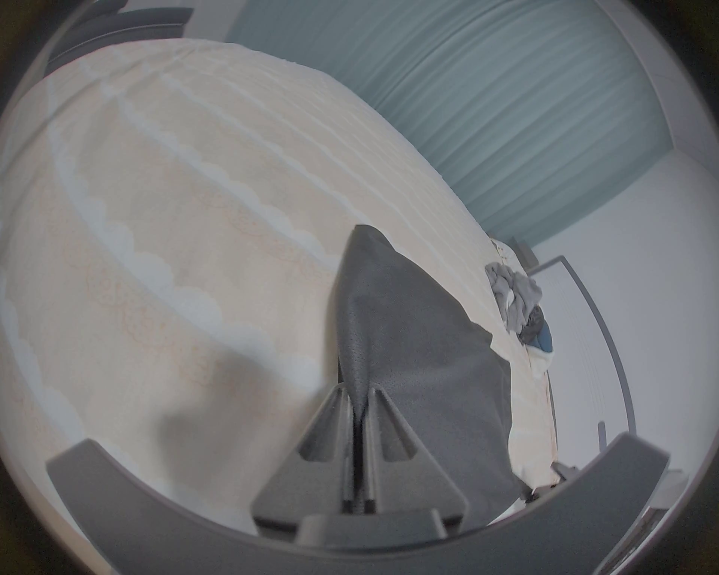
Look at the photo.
| distance from camera to the surface at (189, 308) | 6.8 centimeters |
| z offset the surface at (436, 403) from the surface at (202, 288) | 5.3 centimeters |
| the surface at (440, 403) z distance from camera | 13.0 centimeters |
| sensor-to-surface at (457, 146) distance | 105.2 centimeters |
